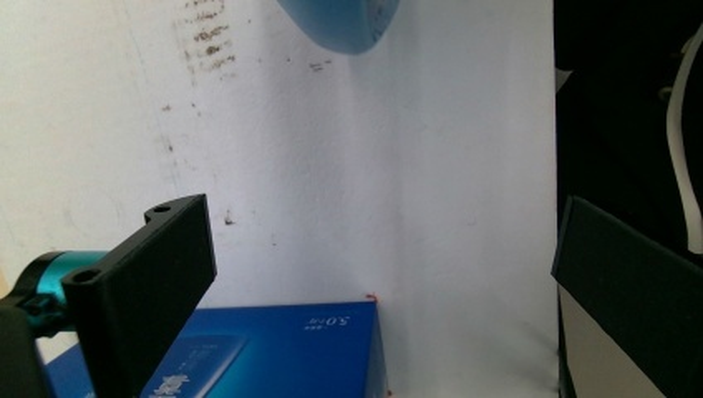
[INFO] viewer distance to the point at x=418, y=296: 29.6 cm
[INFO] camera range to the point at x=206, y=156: 29.0 cm
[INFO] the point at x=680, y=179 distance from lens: 32.6 cm
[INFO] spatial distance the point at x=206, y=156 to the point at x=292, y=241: 9.8 cm
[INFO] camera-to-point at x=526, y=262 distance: 27.9 cm
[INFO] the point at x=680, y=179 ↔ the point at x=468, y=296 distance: 22.9 cm
